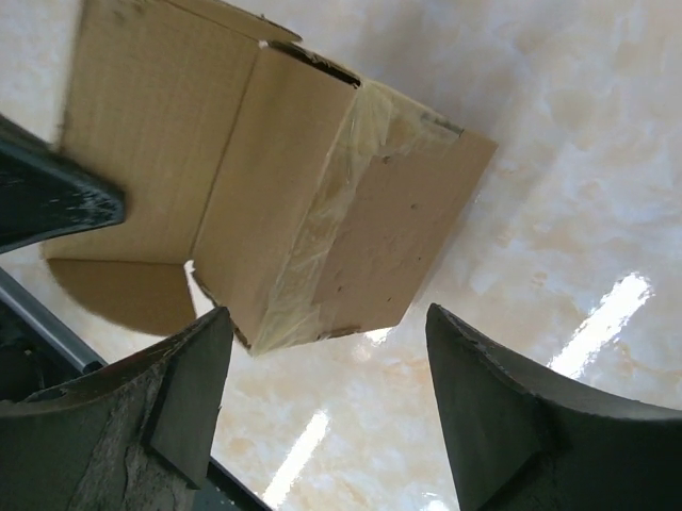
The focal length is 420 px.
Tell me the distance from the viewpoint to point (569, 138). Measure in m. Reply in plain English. The distance from the camera to point (569, 138) is 0.214 m.
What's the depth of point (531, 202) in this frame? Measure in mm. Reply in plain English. From the viewpoint of this photo, point (531, 202) is 225 mm away.
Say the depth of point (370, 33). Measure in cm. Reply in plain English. From the lens, point (370, 33) is about 24.1 cm away.
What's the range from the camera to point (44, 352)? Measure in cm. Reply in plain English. Along the camera's viewing axis, point (44, 352) is 39.1 cm out.
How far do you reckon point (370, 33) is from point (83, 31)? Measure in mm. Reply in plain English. The real-world distance between point (370, 33) and point (83, 31) is approximately 162 mm.
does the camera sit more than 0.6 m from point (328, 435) No.
